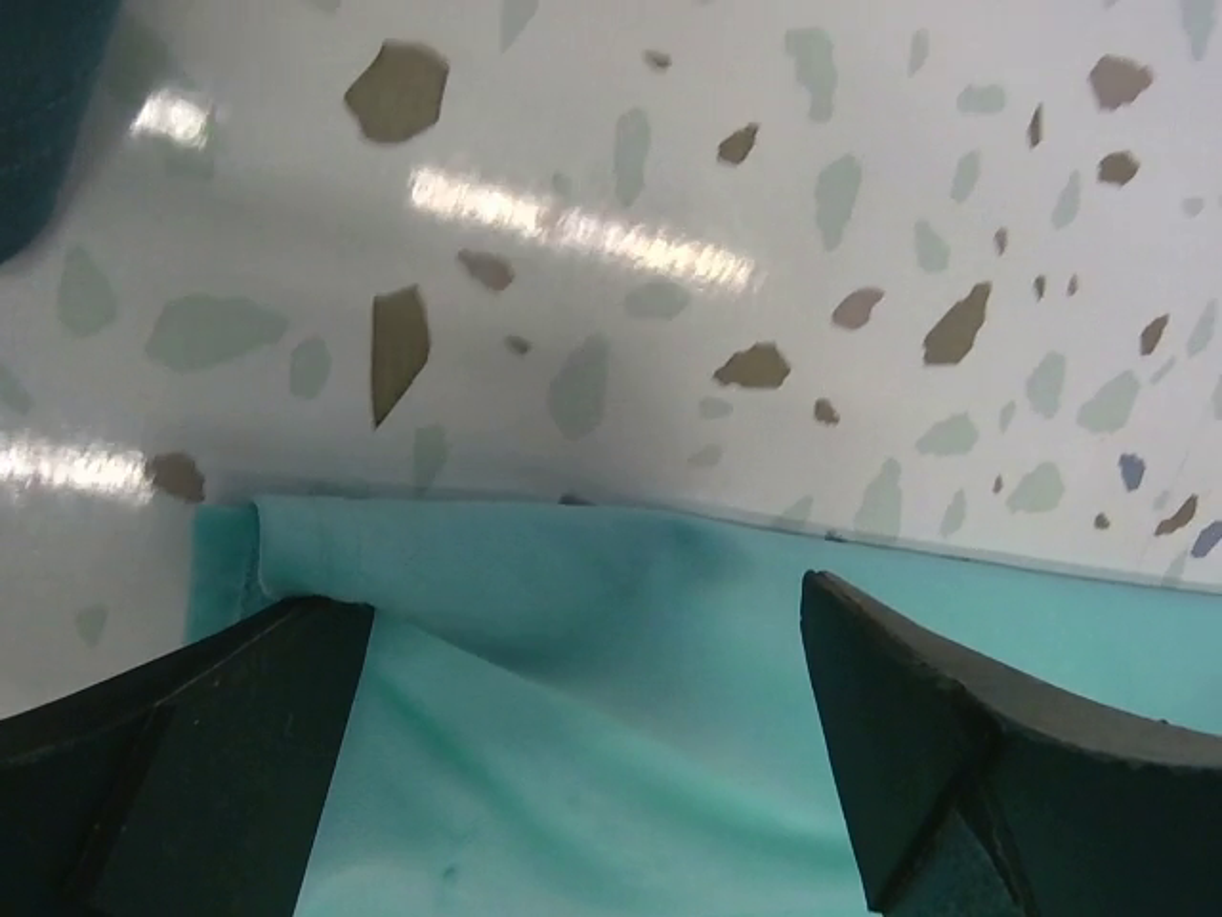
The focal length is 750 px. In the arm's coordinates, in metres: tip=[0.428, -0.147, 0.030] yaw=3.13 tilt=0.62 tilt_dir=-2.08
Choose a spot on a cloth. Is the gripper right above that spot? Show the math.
Cloth: pixel (583, 736)
Where the gripper would land: (564, 561)
Offset right in the picture ≈ 0.005 m
Offset up in the picture ≈ -0.046 m
Picture right, in the arm's axes = (cos(yaw), sin(yaw)) = (cos(3.13), sin(3.13)) = (-1.000, 0.012)
Picture up, in the arm's axes = (-sin(yaw), cos(yaw)) = (-0.012, -1.000)
Move = offset right × picture right + offset up × picture up = 0.005 × (-1.000, 0.012) + (-0.046) × (-0.012, -1.000) = (-0.004, 0.046) m
New position = tip + move = (0.428, -0.147) + (-0.004, 0.046) = (0.424, -0.101) m
Distance to move = √((-0.004)² + 0.046²) = 0.046 m
Lined up (within 0.02 m)? 0.046 ≥ 0.02, so no
